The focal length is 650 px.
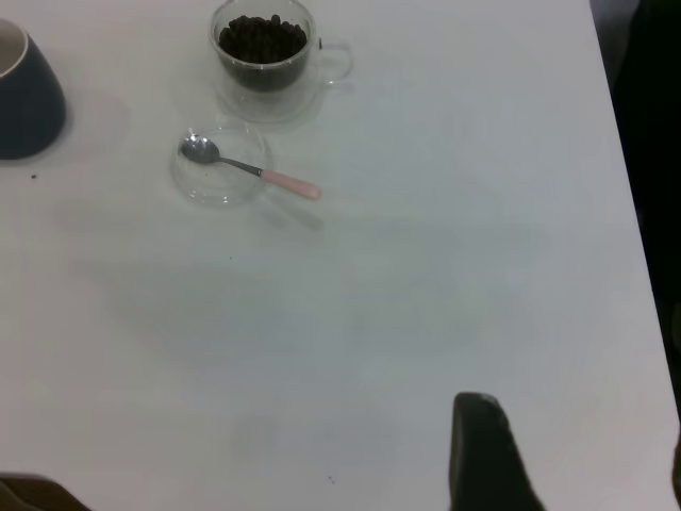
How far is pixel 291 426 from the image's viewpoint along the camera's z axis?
454mm

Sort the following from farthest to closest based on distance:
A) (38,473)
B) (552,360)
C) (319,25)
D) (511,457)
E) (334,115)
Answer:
1. (319,25)
2. (334,115)
3. (552,360)
4. (38,473)
5. (511,457)

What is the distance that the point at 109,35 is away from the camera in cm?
61.7

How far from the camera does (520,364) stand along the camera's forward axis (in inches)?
19.02

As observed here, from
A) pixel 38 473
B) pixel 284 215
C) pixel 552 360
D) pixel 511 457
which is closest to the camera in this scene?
pixel 511 457

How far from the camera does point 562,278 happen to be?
519 millimetres

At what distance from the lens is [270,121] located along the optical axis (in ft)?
1.900

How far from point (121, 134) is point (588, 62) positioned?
0.442 meters

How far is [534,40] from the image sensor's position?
0.640m

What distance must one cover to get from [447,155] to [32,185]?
0.350 m

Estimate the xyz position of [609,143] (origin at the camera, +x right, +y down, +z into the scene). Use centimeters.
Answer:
(24.6, -10.6, 58.5)

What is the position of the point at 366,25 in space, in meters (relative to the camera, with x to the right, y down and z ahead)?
(0.031, -0.233, 0.641)

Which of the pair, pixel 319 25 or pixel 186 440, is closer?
pixel 186 440

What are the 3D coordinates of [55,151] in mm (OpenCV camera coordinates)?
(-236, -93, 552)

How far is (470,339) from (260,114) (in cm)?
27.1

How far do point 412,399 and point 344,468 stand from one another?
69 millimetres

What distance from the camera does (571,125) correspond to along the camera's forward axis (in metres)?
0.592

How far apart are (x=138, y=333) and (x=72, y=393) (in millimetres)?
60

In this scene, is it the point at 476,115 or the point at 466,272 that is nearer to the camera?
the point at 466,272

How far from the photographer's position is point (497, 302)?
506 millimetres

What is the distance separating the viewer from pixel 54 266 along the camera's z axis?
502 millimetres

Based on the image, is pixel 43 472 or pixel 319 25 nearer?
pixel 43 472

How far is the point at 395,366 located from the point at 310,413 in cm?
7.2
